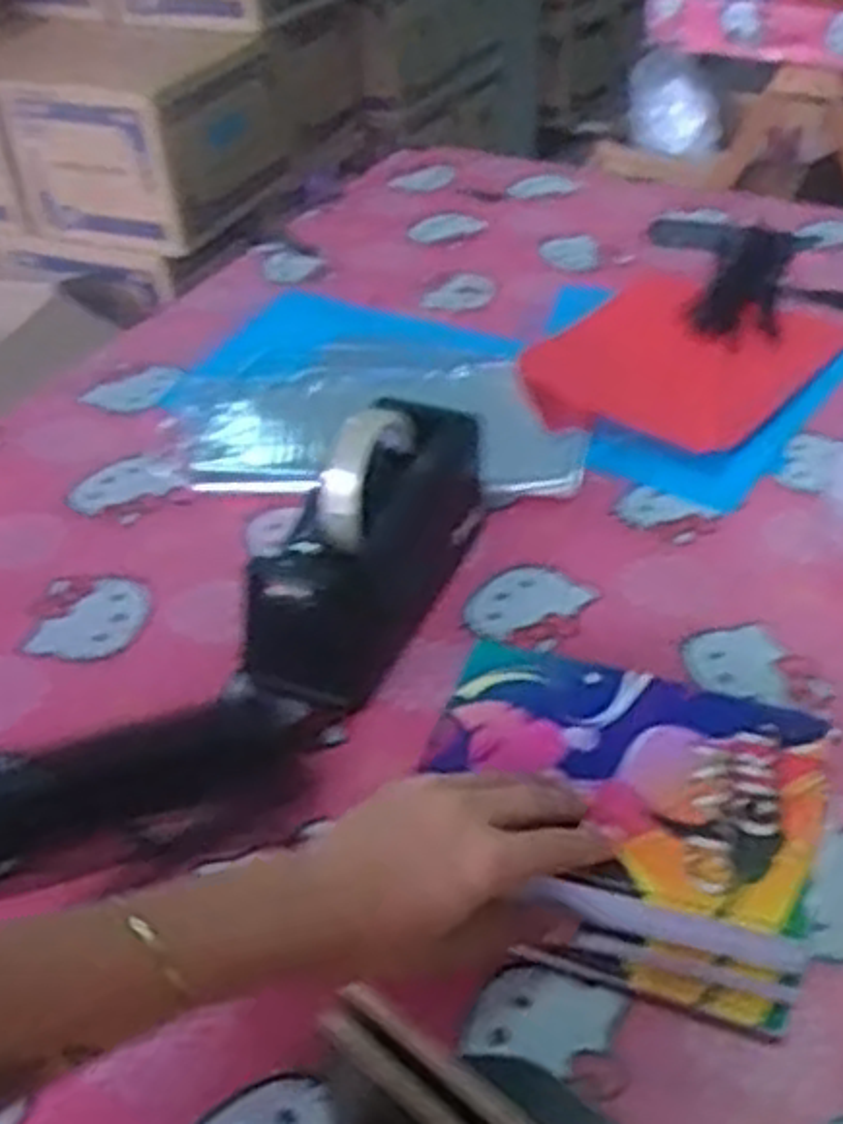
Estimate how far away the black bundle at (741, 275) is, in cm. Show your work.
Opposite edges: (756, 224), (731, 339)
Physical size ~ 10.8 cm
Apparent size = sqrt((756 - 731)**2 + (339 - 224)**2) = 118 px
Focal length ~ 1190 px
Distance from the camera = focal length * physical size / apparent size = 1190 * 10.8 / 118 = 108.9 cm
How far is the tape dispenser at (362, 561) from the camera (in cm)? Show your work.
Opposite edges: (461, 411), (270, 696)
Physical size ~ 20.3 cm
Apparent size = sqrt((461 - 270)**2 + (696 - 411)**2) = 343 px
Distance from the camera = focal length * physical size / apparent size = 1190 * 20.3 / 343 = 70.4 cm
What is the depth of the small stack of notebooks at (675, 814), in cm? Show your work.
Opposite edges: (419, 761), (817, 857)
Physical size ~ 20.7 cm
Apparent size = sqrt((817 - 419)**2 + (857 - 761)**2) = 409 px
Distance from the camera = focal length * physical size / apparent size = 1190 * 20.7 / 409 = 60.2 cm
